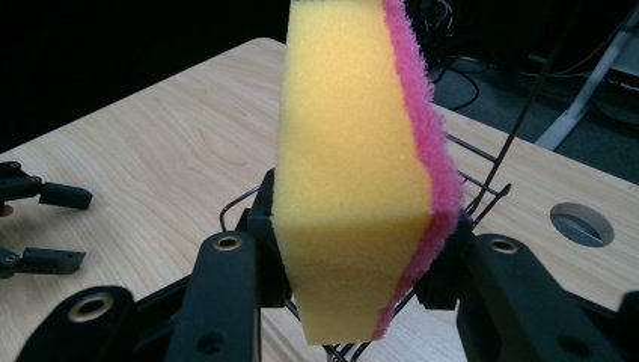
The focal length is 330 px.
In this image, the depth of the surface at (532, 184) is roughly 13.0 in.
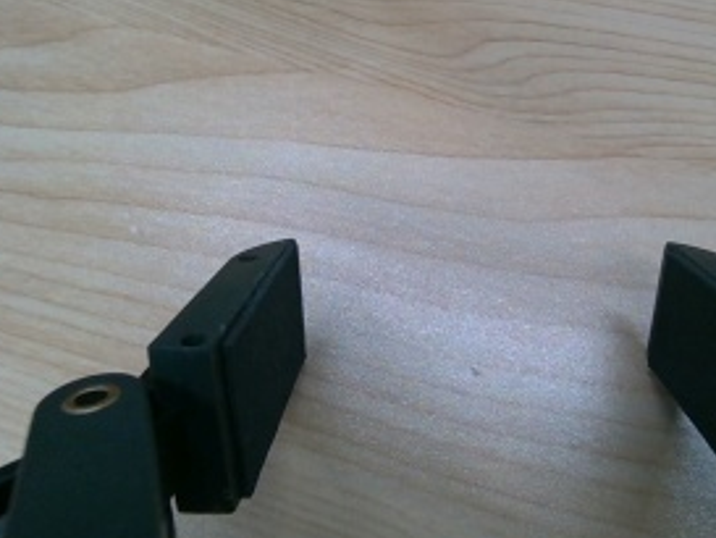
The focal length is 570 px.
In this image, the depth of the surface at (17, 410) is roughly 4.4 in.
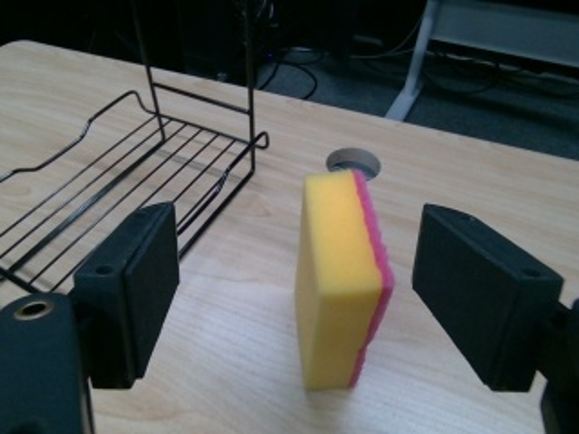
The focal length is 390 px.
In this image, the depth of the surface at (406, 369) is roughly 9.5 in.
